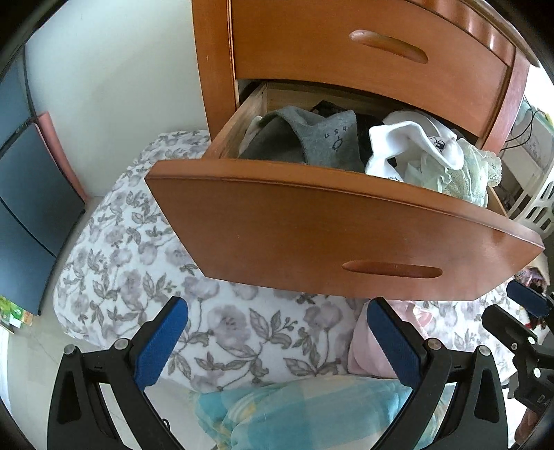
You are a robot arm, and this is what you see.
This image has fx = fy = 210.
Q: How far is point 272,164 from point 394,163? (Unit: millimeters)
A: 206
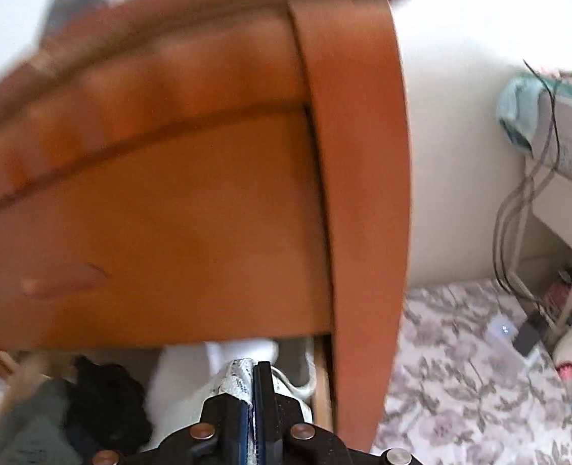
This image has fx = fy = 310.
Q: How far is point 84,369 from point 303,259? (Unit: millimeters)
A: 257
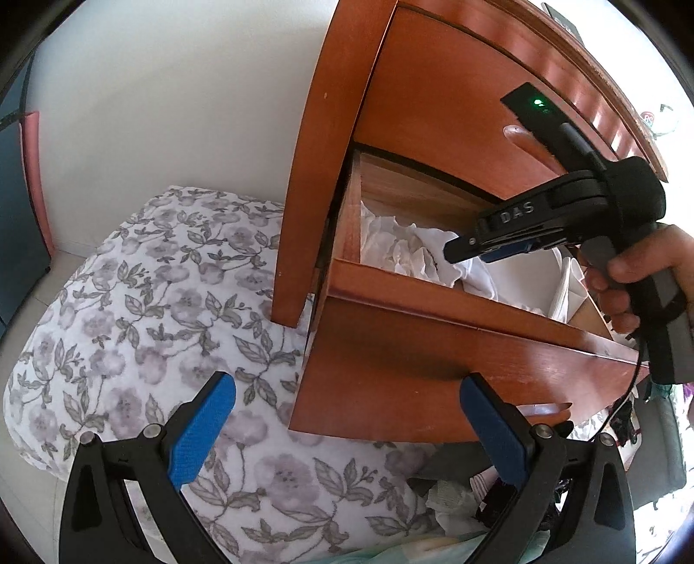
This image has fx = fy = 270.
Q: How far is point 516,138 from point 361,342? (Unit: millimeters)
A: 263
